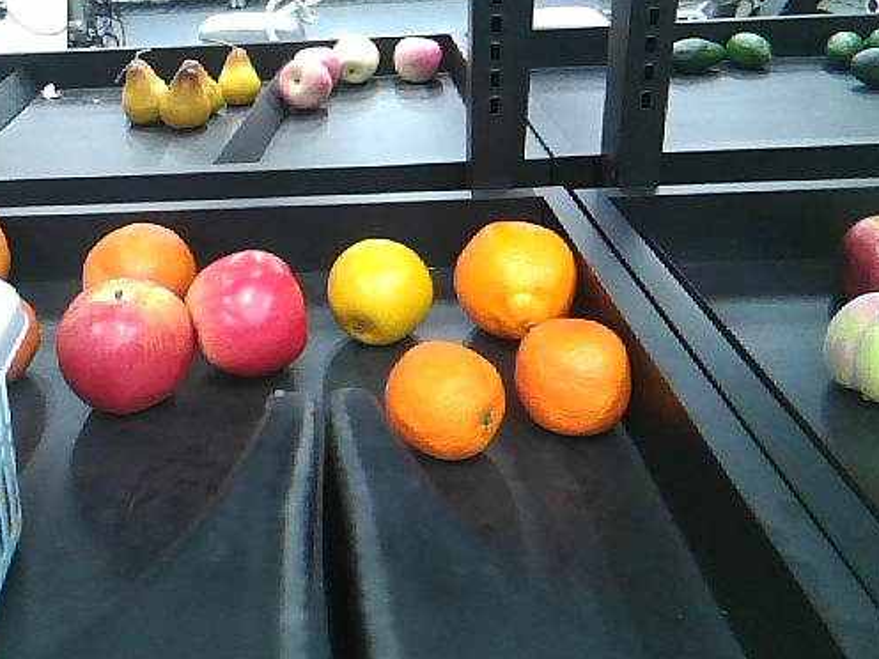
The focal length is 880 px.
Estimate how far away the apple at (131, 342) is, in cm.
58.5
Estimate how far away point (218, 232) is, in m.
0.830
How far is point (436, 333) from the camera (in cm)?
71.1
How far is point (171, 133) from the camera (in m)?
1.285
